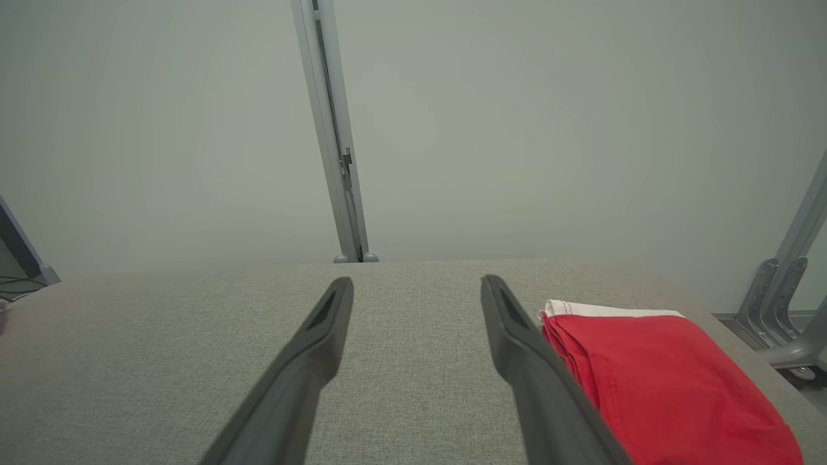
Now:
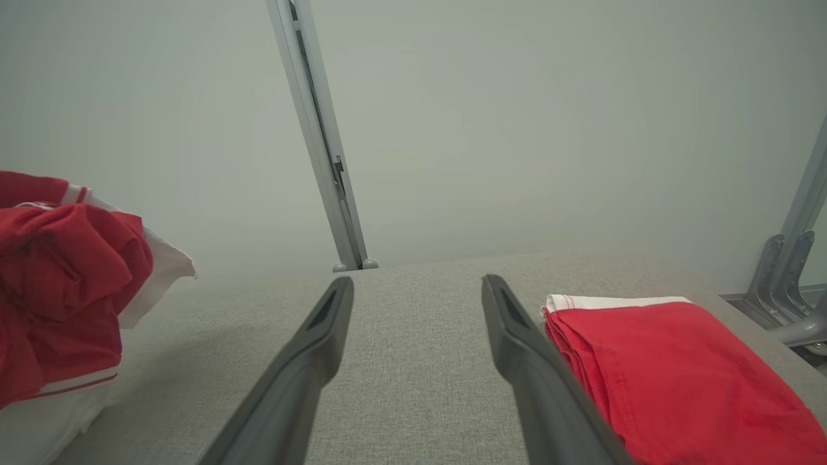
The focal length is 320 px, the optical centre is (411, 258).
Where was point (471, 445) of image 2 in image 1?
[464, 437]
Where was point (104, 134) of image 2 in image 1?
[114, 107]
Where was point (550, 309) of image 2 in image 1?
[548, 313]
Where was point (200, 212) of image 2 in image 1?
[205, 193]
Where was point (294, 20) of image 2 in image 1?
[315, 10]
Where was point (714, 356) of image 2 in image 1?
[702, 369]
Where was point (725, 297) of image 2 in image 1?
[716, 316]
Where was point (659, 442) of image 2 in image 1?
[645, 445]
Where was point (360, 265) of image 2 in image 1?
[361, 257]
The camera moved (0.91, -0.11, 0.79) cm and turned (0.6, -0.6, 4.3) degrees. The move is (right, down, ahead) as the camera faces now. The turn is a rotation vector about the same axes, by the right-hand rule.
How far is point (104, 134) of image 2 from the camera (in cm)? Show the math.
Same point in image 1: (114, 107)
Lens distortion: too large to triangulate
Depth ≈ 69.4 cm
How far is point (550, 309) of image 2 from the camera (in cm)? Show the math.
Same point in image 1: (548, 313)
Lens distortion: small
Without the rotation = (548, 313) rotated by (-0.6, 0.6, -4.3) degrees = (556, 306)
Shift in x = 556 − 550 = 6 px, too small to triangulate
Depth ≈ 28.2 cm
